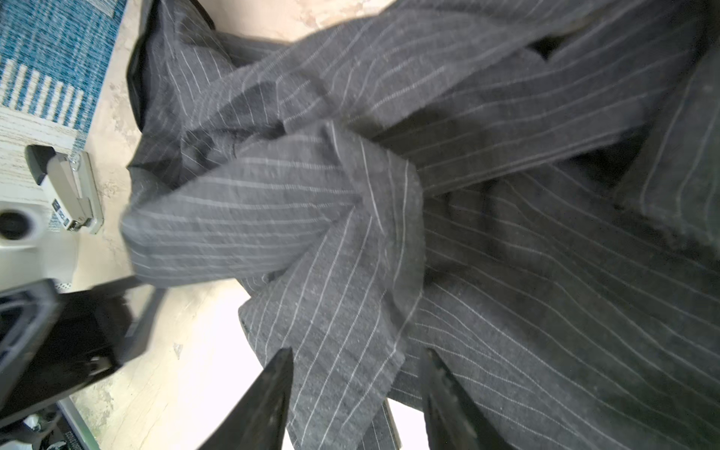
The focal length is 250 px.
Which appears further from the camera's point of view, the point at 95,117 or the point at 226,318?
the point at 95,117

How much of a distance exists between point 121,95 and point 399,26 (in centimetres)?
49.0

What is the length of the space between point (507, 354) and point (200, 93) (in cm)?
29.2

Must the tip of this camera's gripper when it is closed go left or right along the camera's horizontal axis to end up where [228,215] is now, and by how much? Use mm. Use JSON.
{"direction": "left", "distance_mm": 75}

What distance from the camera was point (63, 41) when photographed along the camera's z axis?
438 mm

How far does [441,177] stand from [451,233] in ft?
0.128

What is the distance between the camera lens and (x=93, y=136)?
1.411 ft

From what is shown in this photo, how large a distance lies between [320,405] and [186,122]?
24.7 cm

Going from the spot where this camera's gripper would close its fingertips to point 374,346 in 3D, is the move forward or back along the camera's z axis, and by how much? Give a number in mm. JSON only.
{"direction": "forward", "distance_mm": 52}

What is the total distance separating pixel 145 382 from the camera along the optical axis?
1.004 feet

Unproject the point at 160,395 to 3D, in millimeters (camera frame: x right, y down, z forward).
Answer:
(-227, 188, 293)

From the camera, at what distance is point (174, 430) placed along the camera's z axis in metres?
0.277

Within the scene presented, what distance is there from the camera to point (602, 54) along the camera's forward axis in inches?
4.98

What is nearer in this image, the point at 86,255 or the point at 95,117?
the point at 86,255

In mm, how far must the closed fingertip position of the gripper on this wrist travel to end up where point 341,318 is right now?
61

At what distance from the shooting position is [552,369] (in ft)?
0.405

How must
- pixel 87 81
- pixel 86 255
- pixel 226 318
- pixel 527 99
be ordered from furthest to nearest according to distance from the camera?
pixel 87 81 → pixel 86 255 → pixel 226 318 → pixel 527 99

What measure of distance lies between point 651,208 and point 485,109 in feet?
0.281

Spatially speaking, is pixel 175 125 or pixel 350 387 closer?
pixel 350 387

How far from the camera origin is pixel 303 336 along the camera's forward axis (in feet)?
0.550

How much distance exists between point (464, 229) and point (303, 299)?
116 mm

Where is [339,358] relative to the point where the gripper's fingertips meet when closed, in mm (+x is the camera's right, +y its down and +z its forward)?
(-9, 28, 61)

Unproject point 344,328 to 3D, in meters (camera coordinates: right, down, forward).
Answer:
(-0.007, 0.061, 0.154)

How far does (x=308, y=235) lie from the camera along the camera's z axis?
161 mm

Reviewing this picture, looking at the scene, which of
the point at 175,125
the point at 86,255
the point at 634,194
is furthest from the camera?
the point at 86,255

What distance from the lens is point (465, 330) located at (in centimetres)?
15.6

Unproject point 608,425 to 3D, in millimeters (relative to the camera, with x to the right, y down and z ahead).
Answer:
(111, 84, 111)
